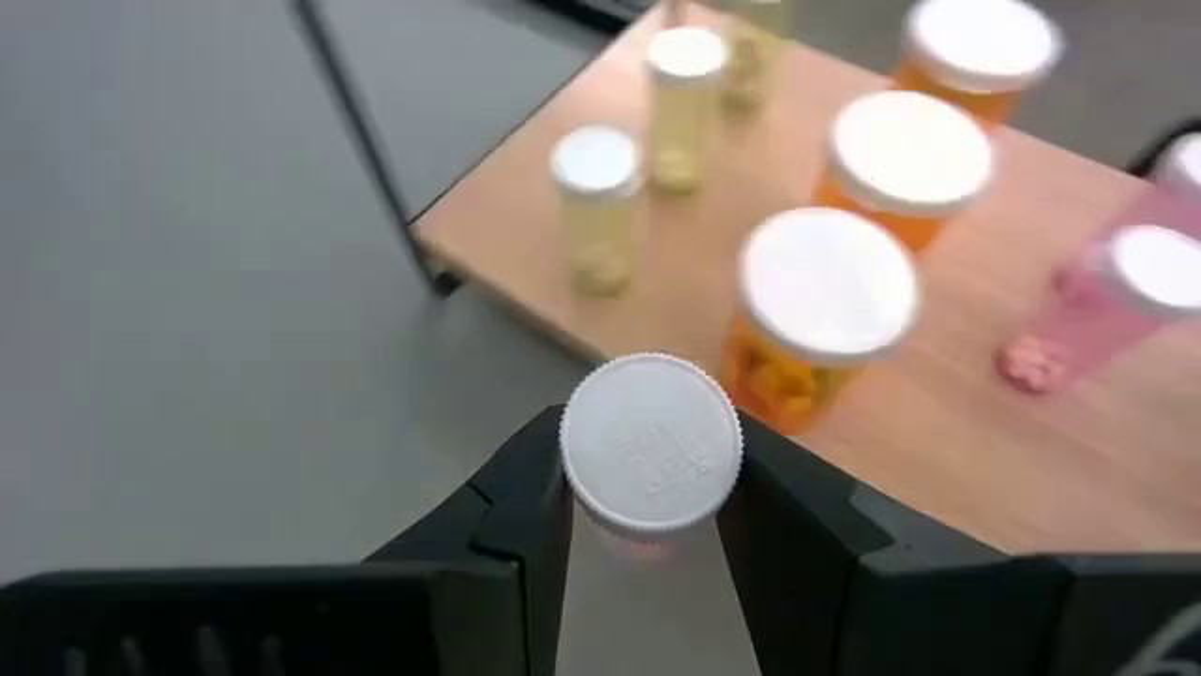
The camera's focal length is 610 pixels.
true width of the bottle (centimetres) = 2.6
